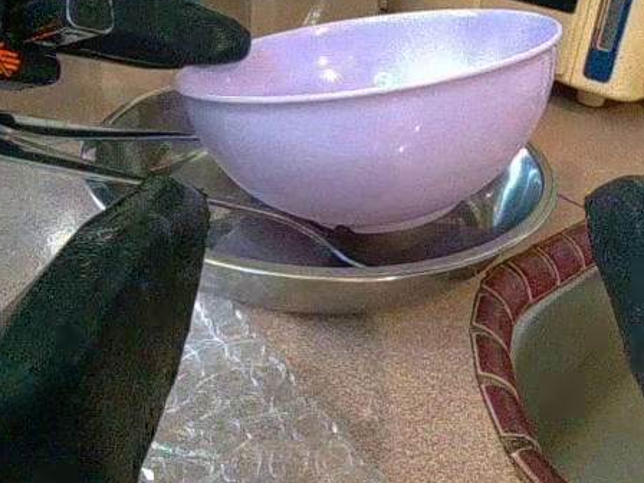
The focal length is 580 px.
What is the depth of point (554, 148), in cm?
34.0
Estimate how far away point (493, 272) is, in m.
0.22
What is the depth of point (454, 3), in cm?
43.8
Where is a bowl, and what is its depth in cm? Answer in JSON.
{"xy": [370, 122], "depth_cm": 16.4}
